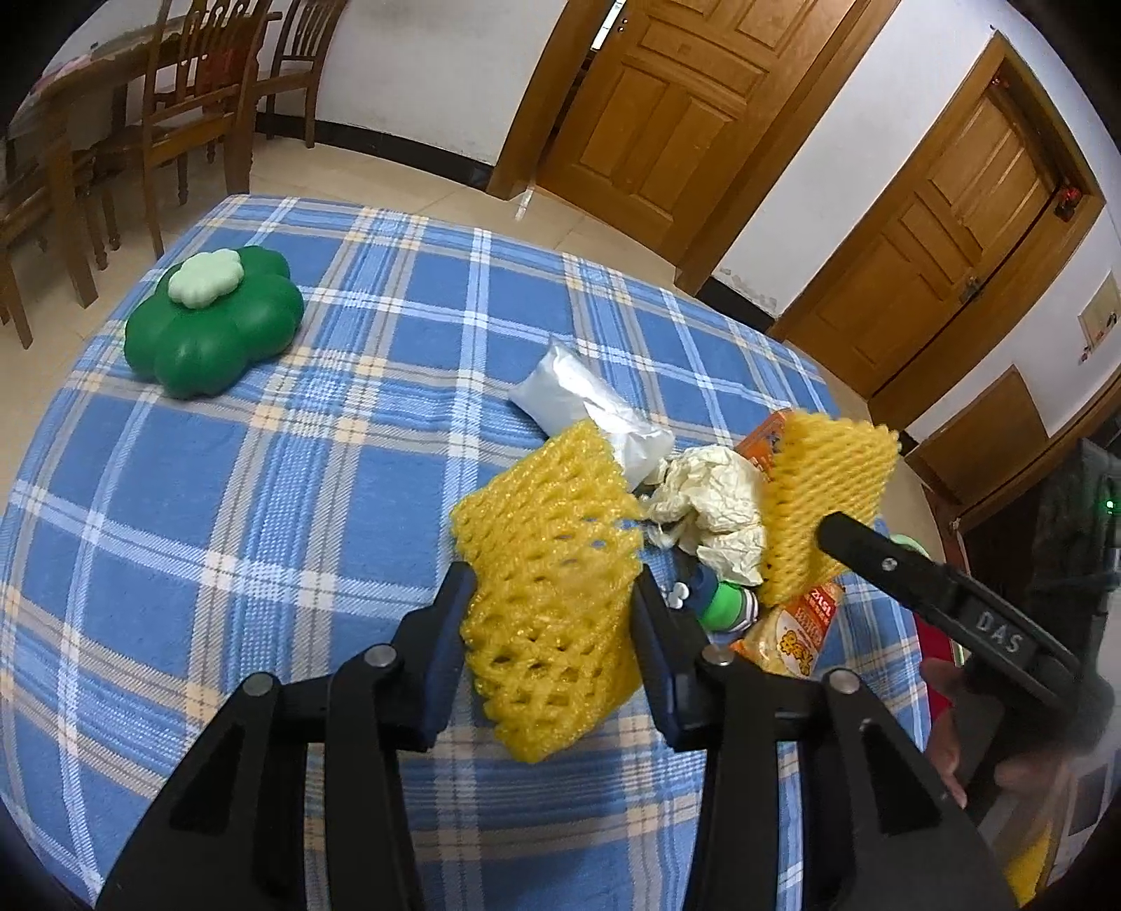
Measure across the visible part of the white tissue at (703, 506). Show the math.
Actual size ~ 4.7 cm
Edge pixels: (703, 562), (704, 446)
Size in the image = sqrt((704 - 703)**2 + (562 - 446)**2) = 116 px
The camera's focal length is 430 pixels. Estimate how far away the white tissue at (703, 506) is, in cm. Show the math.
Distance = focal length * actual size / size in the image = 430 * 4.7 / 116 = 17.4 cm
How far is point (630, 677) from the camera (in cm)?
10.1
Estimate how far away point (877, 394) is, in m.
1.865
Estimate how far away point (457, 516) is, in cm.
13.9
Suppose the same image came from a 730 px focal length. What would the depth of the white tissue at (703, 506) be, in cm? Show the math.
Distance = focal length * actual size / size in the image = 730 * 4.7 / 116 = 29.6 cm
